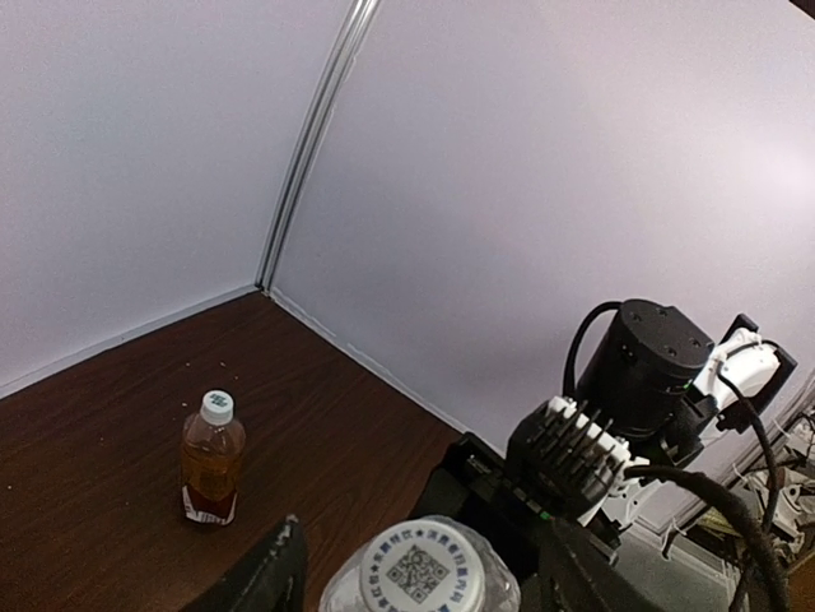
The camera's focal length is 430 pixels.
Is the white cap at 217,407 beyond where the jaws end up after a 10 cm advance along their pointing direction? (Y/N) Y.
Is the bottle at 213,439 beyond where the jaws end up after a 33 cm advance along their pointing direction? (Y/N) N.
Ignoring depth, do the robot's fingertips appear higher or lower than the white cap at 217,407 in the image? Lower.
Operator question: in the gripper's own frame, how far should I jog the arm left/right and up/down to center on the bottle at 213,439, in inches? Left: 7.8 in / down: 6.6 in.
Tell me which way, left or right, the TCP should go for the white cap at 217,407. Left.
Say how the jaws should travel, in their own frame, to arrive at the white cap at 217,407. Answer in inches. Left: 7.4 in / down: 5.2 in / forward: 8.9 in.
